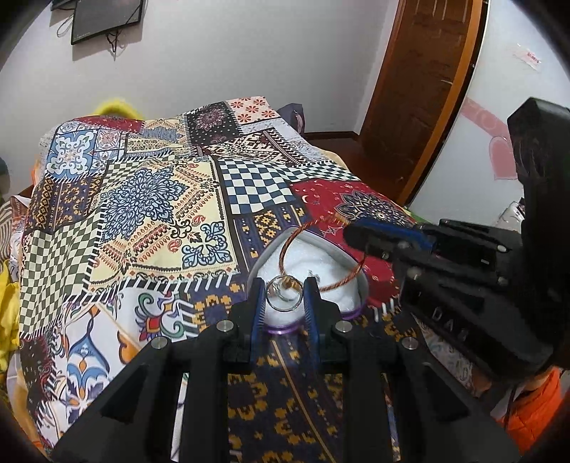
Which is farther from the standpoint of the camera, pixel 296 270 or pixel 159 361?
pixel 296 270

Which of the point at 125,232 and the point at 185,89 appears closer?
the point at 125,232

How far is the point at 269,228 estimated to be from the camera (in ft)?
0.79

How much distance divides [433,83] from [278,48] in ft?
3.67

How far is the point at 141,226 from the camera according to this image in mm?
189

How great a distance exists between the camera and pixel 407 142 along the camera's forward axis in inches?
57.50

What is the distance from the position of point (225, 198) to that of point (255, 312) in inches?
7.48

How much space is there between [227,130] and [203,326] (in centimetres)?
52.3

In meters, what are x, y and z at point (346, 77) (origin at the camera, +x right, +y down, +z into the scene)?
(0.507, -1.278, 1.471)

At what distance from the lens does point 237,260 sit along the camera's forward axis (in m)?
0.21

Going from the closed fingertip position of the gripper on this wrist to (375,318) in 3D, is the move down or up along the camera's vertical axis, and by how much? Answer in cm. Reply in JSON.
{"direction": "down", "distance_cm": 4.5}

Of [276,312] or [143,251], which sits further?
[143,251]

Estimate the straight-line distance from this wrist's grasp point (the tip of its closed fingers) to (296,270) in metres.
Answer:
0.06

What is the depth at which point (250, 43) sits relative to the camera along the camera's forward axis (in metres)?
0.94

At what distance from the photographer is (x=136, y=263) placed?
16.4 centimetres

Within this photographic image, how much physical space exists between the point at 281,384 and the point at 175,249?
6.22 inches

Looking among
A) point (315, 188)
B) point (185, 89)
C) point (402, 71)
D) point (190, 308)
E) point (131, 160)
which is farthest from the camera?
point (402, 71)

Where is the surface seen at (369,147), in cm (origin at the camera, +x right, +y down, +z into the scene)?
(79.9, -77.9, 187.1)

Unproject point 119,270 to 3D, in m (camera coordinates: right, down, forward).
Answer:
(-0.151, 0.038, 0.154)

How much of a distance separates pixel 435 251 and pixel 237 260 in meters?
0.18

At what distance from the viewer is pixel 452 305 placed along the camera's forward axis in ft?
0.20

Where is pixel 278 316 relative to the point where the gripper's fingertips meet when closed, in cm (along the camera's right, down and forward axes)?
(-0.5, 2.8, 2.0)

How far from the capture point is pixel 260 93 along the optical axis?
125.9cm

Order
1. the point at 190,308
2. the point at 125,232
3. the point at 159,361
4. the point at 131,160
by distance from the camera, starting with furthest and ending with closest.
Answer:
the point at 131,160 → the point at 125,232 → the point at 190,308 → the point at 159,361

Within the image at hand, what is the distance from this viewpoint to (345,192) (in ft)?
0.98

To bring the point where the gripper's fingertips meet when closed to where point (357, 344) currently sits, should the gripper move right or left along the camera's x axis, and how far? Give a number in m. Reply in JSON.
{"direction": "right", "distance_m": 0.026}

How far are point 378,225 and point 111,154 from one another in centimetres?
51.0
